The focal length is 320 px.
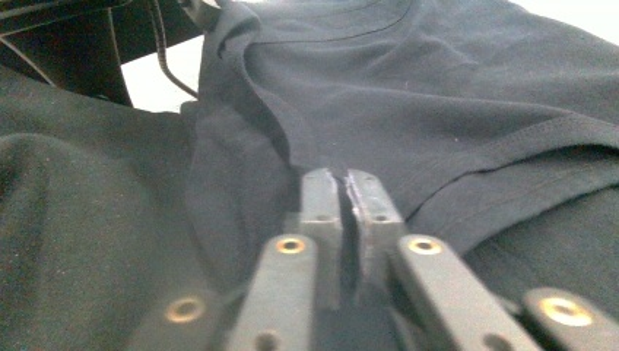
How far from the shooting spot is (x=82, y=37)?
35.5 cm

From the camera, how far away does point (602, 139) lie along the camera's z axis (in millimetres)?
147

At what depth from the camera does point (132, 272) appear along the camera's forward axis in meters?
0.211

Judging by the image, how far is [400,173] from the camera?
16.7cm

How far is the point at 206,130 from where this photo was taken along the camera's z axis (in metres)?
0.228

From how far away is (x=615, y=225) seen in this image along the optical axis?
0.127 meters

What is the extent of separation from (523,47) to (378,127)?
5.19 inches

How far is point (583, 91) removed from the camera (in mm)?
189

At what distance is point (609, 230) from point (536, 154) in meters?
0.047

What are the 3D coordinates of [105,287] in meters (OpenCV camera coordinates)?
(-0.128, 0.071, 0.199)

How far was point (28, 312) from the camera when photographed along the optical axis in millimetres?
186

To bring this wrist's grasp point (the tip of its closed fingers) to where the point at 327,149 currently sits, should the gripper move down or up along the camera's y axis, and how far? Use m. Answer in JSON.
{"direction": "up", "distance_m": 0.023}

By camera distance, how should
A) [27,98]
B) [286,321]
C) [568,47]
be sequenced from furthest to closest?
1. [27,98]
2. [568,47]
3. [286,321]

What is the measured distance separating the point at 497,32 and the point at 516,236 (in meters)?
0.179

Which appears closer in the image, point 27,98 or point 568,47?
point 568,47

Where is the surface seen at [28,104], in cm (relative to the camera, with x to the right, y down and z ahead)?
(-26.5, -6.7, 29.7)

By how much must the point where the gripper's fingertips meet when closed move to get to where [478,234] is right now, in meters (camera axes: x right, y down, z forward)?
(0.055, 0.014, 0.007)

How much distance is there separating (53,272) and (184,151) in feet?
0.459

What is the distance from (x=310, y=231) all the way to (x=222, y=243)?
0.391 feet

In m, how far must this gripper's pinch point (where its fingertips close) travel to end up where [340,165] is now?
0.065

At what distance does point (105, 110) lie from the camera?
32.0 cm

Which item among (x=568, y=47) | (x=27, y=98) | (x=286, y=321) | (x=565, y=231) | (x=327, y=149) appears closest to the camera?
(x=286, y=321)

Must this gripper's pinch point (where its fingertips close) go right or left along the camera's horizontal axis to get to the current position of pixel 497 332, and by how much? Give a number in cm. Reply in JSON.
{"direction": "right", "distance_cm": 2.0}

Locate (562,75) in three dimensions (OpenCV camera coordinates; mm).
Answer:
(162, -64, 200)

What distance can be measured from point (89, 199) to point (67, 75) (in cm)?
23.5

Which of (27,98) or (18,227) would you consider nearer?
(18,227)
